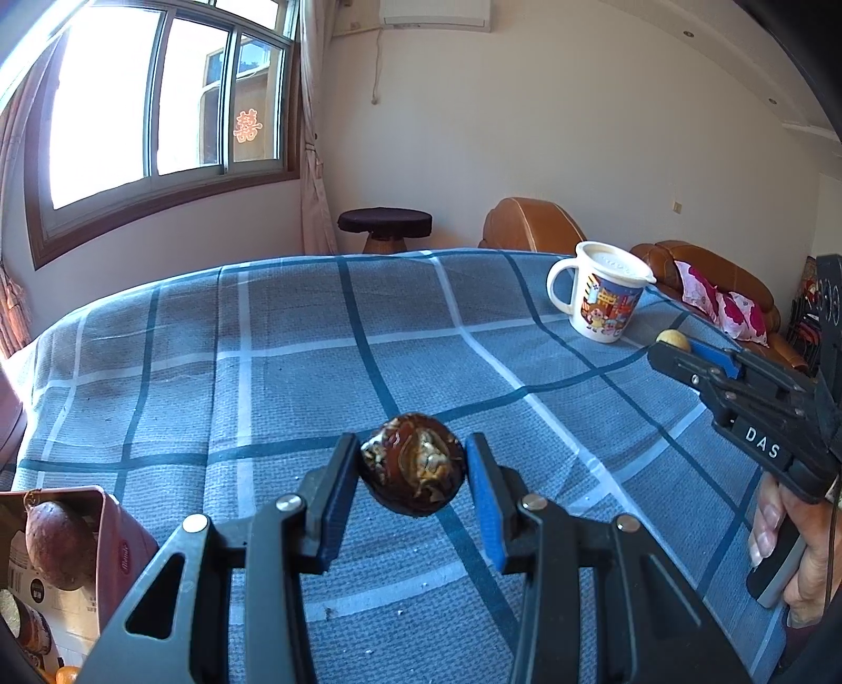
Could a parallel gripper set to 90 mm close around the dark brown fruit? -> Yes
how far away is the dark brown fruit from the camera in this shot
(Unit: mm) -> 104 mm
